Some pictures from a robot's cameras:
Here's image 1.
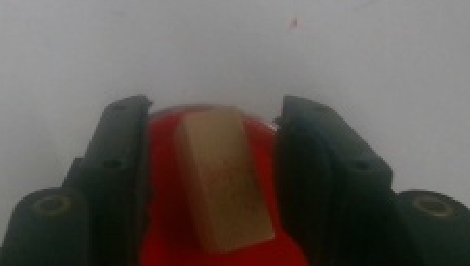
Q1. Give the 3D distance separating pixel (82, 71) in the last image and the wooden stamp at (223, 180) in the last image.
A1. About 7.0 centimetres apart.

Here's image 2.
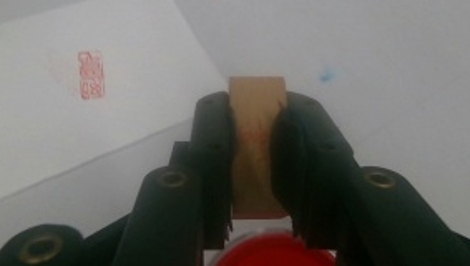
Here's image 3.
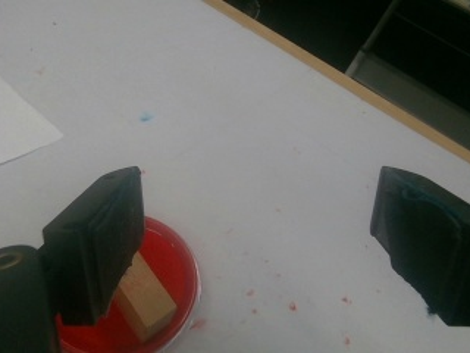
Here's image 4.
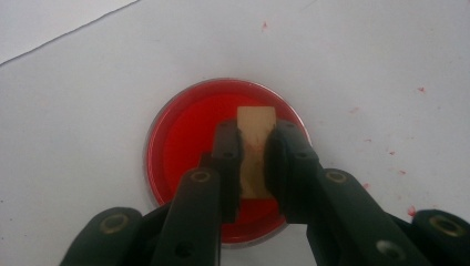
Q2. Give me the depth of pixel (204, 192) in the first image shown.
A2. Pixel (204, 192) in the first image shown sits about 11.1 centimetres away.

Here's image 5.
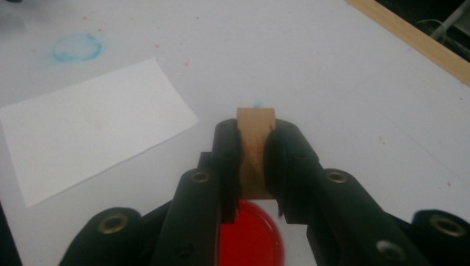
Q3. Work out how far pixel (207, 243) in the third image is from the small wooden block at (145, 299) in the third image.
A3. About 7.4 centimetres.

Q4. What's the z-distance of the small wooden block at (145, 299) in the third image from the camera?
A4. 13.2 centimetres or so.

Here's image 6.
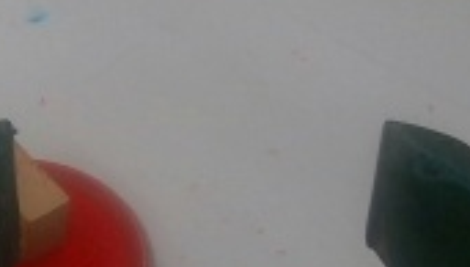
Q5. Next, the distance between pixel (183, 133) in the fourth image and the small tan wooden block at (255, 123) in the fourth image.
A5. ~3.8 centimetres

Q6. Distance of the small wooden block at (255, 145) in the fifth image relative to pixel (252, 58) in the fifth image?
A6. Roughly 22.0 centimetres in a straight line.

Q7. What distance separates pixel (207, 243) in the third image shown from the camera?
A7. It's about 20.3 centimetres away.

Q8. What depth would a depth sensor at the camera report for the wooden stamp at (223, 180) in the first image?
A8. It's about 10.6 centimetres away.

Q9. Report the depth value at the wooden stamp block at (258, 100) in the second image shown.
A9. Its depth is about 10.1 centimetres.

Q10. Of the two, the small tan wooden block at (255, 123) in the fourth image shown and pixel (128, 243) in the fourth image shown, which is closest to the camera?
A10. Pixel (128, 243) in the fourth image shown, it seems.

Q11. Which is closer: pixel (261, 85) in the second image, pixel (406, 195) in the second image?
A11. Pixel (406, 195) in the second image is closer to the camera.

